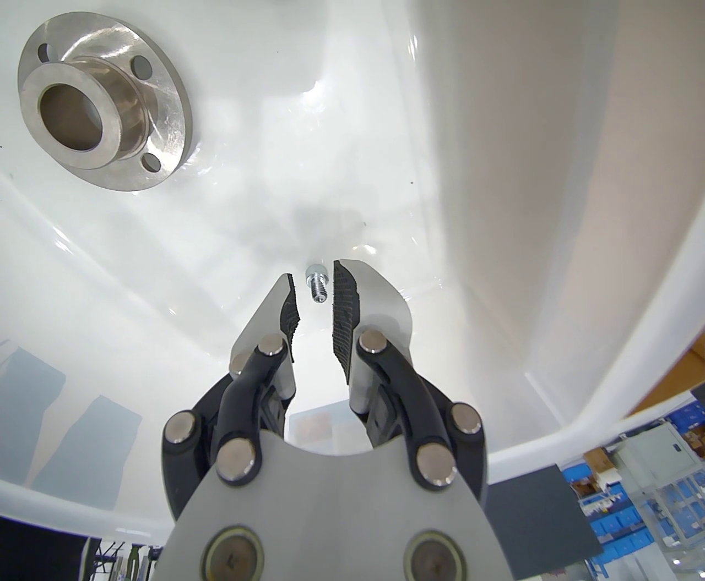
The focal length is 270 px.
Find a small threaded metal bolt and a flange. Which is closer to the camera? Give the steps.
Small threaded metal bolt: pixel (316, 275), depth ≈ 14.3 cm
Flange: pixel (103, 102), depth ≈ 7.2 cm
Compare the depths: 7.2 < 14.3
Answer: flange
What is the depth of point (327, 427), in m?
0.133
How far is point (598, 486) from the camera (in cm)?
405.4
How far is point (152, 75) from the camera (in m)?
0.082
